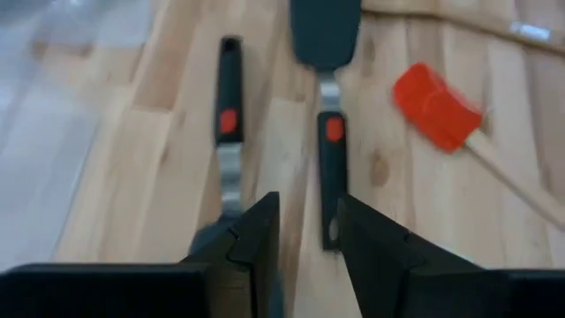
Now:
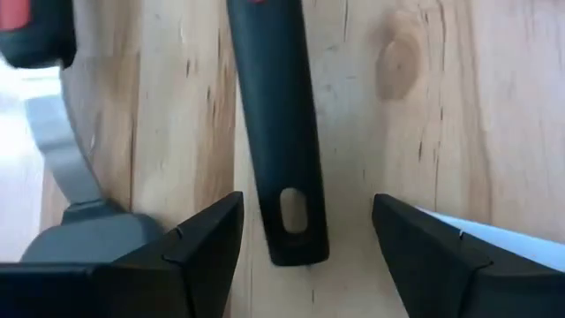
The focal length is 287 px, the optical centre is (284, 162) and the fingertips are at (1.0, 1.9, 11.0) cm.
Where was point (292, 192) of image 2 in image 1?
[334, 220]
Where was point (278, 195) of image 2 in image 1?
[329, 222]
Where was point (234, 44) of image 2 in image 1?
[319, 147]
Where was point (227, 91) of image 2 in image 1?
[304, 169]
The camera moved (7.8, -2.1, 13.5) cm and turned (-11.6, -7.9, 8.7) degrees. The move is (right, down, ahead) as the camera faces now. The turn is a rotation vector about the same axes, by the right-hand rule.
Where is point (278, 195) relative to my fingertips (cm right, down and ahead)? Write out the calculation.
Same point in image 1: (329, 222)
Lens distortion: small
Without the rotation = (329, 222) rotated by (11.6, 7.9, -8.7) degrees = (374, 154)
Disparity in x = 374 − 278 = 96 px
Pixels from centre = 374 − 284 = 90 px
Depth = (focal length × move right − pixels from centre × move ahead) ÷ disparity = (287 × 7.8 − 90 × 13.5) ÷ 96 = (2238.6 − 1215) ÷ 96 = 1023.6 ÷ 96 = 10.7 cm
Right of the camera = (x − centre x) × depth ÷ focal length = (278 − 284) × 10.7 ÷ 287 = -0.2 cm
Down from the camera = (y − centre y) × depth ÷ focal length = (195 − 162) × 10.7 ÷ 287 = 1.2 cm
From the fingertips = (right, down, depth) − fingertips = (-0.2, 1.2, 10.7) − (1.0, 1.9, 11.0) = (-1.2, -0.7, -0.3) cm
If I closed now, would that point be between the fingertips? yes
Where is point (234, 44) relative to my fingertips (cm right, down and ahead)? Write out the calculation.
Same point in image 1: (319, 147)
Lens distortion: small
Without the rotation = (319, 147) rotated by (11.6, 7.9, -8.7) degrees = (355, 78)
Disparity in x = 355 − 234 = 121 px
Pixels from centre = 355 − 284 = 71 px
Depth = (focal length × move right − pixels from centre × move ahead) ÷ disparity = (287 × 7.8 − 71 × 13.5) ÷ 121 = (2238.6 − 958.5) ÷ 121 = 1280.1 ÷ 121 = 10.6 cm
Right of the camera = (x − centre x) × depth ÷ focal length = (234 − 284) × 10.6 ÷ 287 = -1.8 cm
Down from the camera = (y − centre y) × depth ÷ focal length = (44 − 162) × 10.6 ÷ 287 = -4.4 cm
From the fingertips = (right, down, depth) − fingertips = (-1.8, -4.4, 10.6) − (1.0, 1.9, 11.0) = (-2.8, -6.3, -0.4) cm
If I closed now, would that point be between the fingertips? no
